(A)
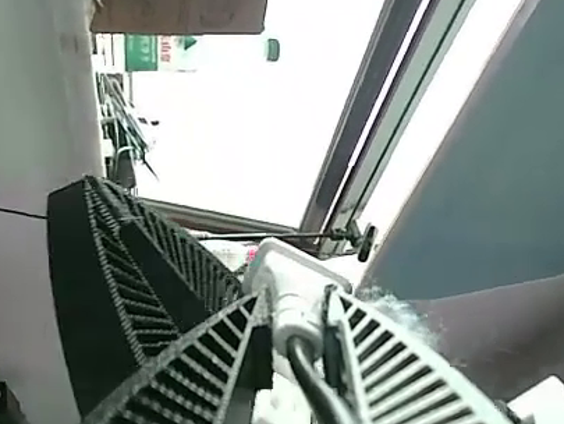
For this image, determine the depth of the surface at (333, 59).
It's roughly 1234 mm from the lens.
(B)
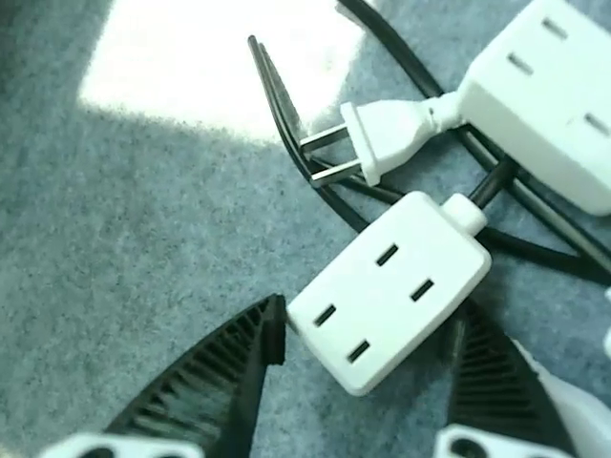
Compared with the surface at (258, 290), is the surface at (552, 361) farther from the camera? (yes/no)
No
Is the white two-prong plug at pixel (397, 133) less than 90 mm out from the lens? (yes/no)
No
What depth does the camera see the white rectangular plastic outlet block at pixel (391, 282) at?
Approximately 108 mm.
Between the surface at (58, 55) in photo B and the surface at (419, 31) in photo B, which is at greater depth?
The surface at (58, 55) in photo B is further away.
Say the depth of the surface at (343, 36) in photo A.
Roughly 1190 mm.
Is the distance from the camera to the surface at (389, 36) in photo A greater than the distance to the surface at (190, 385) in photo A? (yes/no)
Yes
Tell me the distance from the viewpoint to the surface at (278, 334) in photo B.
Roughly 111 mm from the viewpoint.
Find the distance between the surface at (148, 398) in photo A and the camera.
The depth is 96 mm.
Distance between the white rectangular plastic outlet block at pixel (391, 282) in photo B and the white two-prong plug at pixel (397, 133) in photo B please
Around 43 mm, point to point.
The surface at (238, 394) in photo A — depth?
I'd estimate 106 mm.
